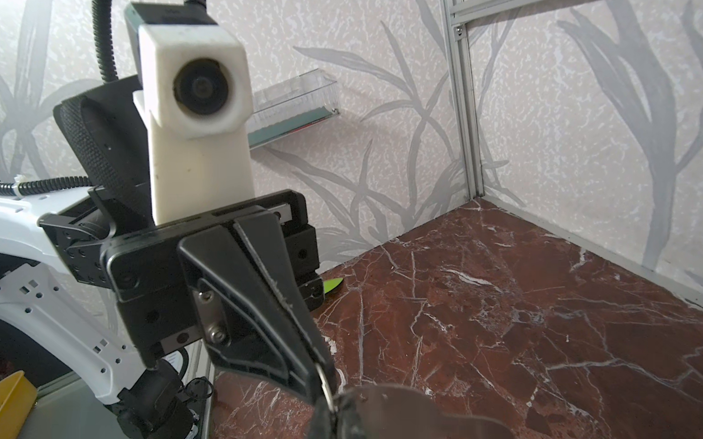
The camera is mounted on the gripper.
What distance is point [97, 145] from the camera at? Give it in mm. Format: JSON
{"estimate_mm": 170}
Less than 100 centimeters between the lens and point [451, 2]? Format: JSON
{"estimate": true}
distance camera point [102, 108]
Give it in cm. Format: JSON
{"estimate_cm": 16}
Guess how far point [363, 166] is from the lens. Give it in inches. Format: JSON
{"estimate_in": 30}
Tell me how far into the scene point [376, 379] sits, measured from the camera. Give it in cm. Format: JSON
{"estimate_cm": 47}
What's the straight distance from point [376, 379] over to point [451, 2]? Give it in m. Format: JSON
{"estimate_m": 0.70}
